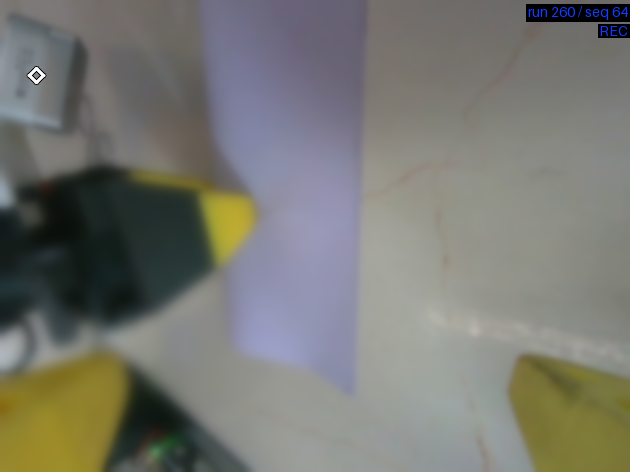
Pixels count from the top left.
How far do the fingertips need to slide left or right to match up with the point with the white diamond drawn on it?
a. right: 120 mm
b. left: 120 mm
b.
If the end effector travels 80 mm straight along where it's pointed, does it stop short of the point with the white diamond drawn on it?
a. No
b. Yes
b.
